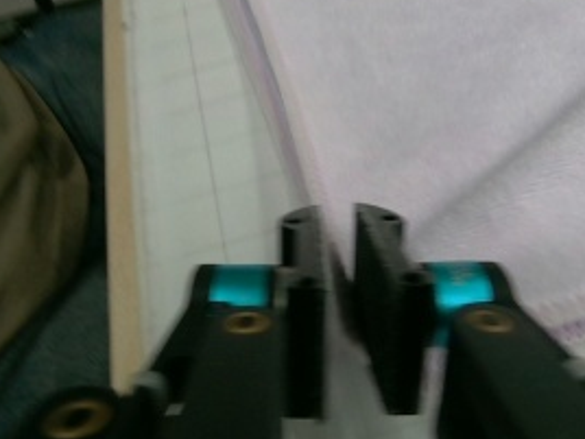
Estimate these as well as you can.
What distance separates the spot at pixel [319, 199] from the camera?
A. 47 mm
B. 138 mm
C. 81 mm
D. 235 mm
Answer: B.
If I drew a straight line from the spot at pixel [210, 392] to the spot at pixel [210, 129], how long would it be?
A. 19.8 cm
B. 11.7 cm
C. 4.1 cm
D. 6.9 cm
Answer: B.
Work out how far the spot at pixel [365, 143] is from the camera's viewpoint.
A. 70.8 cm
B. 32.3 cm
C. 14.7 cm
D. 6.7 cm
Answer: C.
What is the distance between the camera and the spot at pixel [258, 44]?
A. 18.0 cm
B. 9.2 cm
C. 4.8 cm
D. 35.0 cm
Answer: A.
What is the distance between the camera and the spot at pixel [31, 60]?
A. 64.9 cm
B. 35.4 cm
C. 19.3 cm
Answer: B.
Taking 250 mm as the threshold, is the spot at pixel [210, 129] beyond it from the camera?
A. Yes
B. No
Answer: B.
